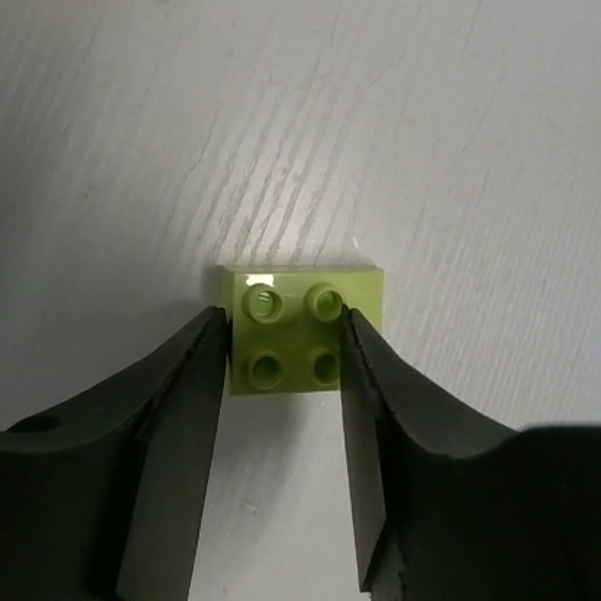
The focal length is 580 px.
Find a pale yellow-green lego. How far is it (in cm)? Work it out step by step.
Pixel: (298, 329)
Edges: (303, 267), (303, 392)
Apparent span = 392 - 267 = 125 px
Real span ~ 3.2 cm
Depth = focal length * real span / apparent span = 580 * 3.2 / 125 = 14.8 cm
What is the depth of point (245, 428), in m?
0.164
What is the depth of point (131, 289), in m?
0.152
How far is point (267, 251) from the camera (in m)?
0.162
